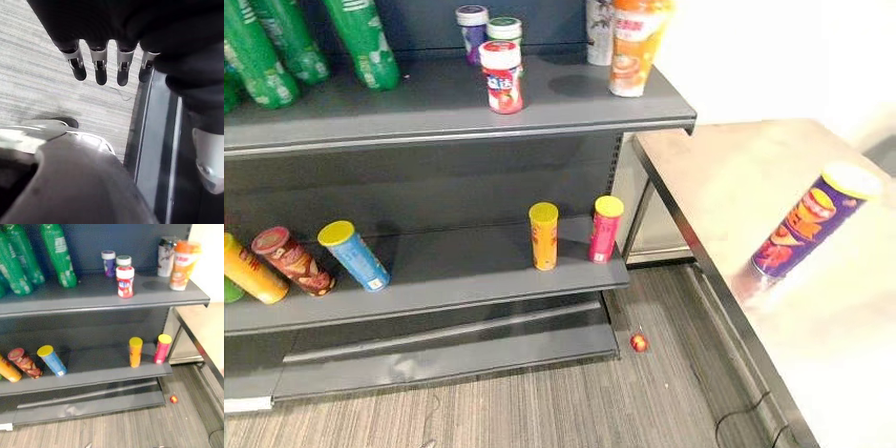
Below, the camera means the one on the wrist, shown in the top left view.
### If you stretched a string from the striped grey floor at <10, 70> straight to the surface at <223, 179>, how long would it be? Tell me briefly.
About 25.5 inches.

### If you stretched a string from the surface at <181, 91> straight to the surface at <122, 156>, how long would it be? Tell me briefly.
About 23.1 inches.

### If you stretched a string from the surface at <33, 63> straight to the surface at <140, 203>, how long would it be? Tell me briefly.
About 23.6 inches.

### If you stretched a string from the surface at <41, 106> straight to the surface at <134, 88>, how long would it be? Tell me briefly.
About 15.4 inches.

### closest to cam between the surface at <181, 91> and the striped grey floor at <10, 70>? Tell me briefly.
Pretty sure it's the surface at <181, 91>.

### how about the surface at <223, 179>, is it farther than 5 inches from the camera
Yes or no?
no

### Am I right that the surface at <33, 63> is closer to the camera than the surface at <140, 203>, or not? Yes or no?
no

### Tell me the distance from the viewpoint to the surface at <134, 88>. Tell me briefly.
That's 25.7 inches.

